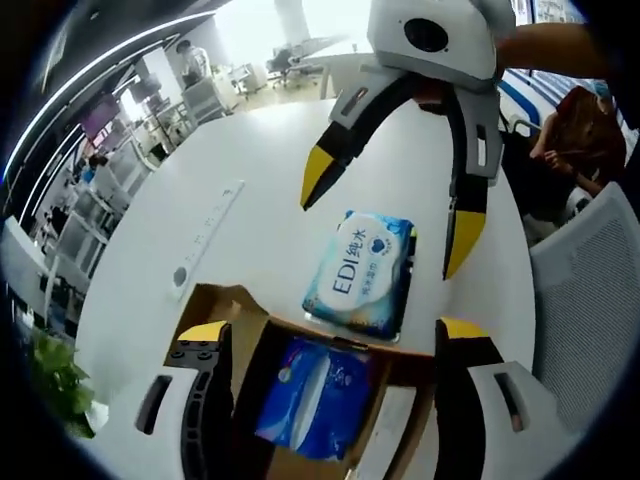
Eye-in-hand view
distance from the point at [409, 333] to the white power strip at [208, 234]? Reply in plain English. -> About 381mm.
distance from the point at [418, 398] to the point at [171, 172]? Reply in plain English. -> Looks like 875mm.
Which is nearer in depth, the point at [328, 172] or the white power strip at [208, 234]? Reply in plain English. -> Looks like the point at [328, 172].
